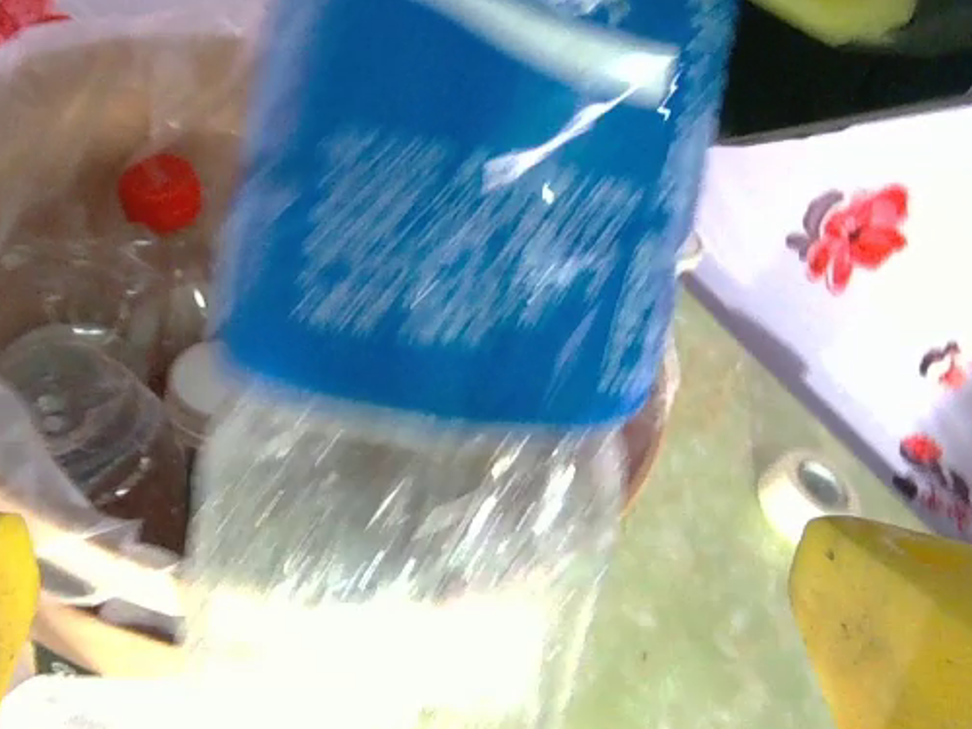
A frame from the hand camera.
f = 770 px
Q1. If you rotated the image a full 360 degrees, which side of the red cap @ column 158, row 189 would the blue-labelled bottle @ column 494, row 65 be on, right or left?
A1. right

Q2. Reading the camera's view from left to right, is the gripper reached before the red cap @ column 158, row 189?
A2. no

